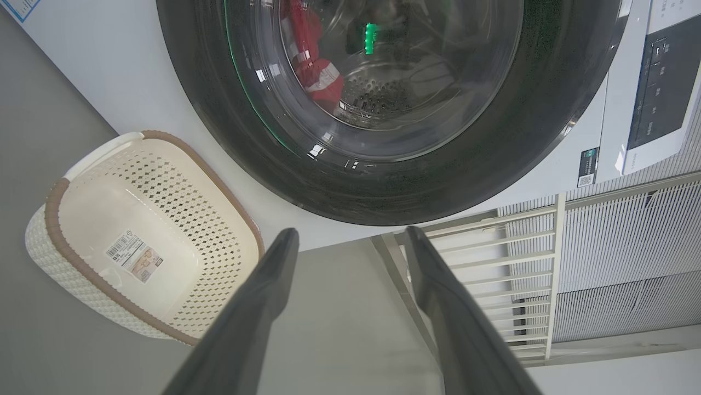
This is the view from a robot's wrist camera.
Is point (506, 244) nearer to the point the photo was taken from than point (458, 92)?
no

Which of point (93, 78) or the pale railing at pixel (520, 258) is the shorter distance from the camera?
point (93, 78)

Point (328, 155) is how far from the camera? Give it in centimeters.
40.5 cm

